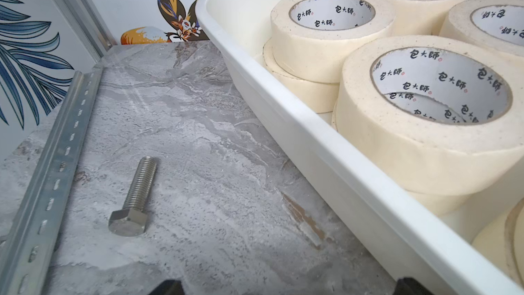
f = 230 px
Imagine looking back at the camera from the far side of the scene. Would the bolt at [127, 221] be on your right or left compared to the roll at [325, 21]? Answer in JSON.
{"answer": "right"}

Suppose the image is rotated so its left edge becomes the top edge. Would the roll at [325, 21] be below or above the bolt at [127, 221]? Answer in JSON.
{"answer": "below"}

